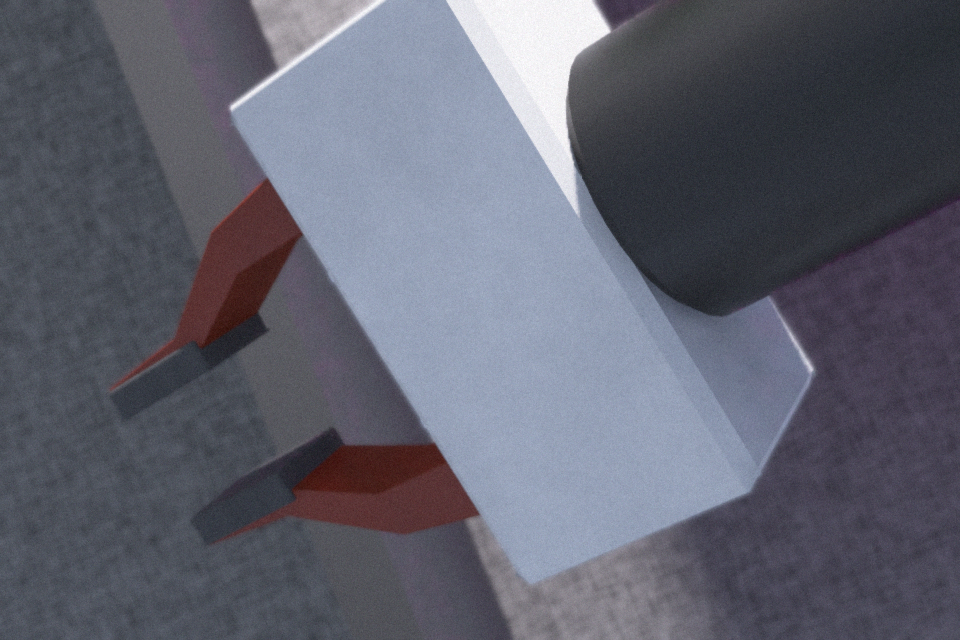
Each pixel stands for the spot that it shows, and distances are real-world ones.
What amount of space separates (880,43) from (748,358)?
0.247 ft

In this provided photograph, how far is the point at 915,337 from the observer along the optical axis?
132.6 cm

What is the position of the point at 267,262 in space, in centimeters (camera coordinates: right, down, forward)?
(-4.6, -1.2, 33.3)

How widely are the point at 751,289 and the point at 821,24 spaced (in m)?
0.05

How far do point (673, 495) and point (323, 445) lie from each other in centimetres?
10.0

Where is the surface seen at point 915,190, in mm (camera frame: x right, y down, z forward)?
(71, -21, 251)

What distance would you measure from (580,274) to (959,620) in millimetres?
1139

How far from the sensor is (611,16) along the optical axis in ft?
4.42

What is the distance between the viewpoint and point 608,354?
0.905 feet

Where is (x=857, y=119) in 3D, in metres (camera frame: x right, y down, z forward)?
(0.060, -0.032, 0.243)

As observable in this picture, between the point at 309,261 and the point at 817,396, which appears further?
the point at 817,396

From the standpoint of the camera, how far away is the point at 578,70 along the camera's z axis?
275 mm

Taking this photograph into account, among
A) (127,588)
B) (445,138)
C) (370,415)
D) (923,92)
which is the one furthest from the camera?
(127,588)

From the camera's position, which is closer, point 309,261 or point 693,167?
point 693,167

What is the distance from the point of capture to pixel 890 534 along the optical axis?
131.4 centimetres

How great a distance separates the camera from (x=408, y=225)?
0.929 ft

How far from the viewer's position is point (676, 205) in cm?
26.0

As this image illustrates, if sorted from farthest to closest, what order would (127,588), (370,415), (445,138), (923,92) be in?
(127,588) → (370,415) → (445,138) → (923,92)

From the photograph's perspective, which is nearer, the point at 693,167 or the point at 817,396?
the point at 693,167

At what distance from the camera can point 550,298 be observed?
27.7 centimetres

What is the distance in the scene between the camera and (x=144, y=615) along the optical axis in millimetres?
1309

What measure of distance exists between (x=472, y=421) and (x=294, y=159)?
6.0cm

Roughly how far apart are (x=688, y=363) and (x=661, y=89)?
4.9 cm
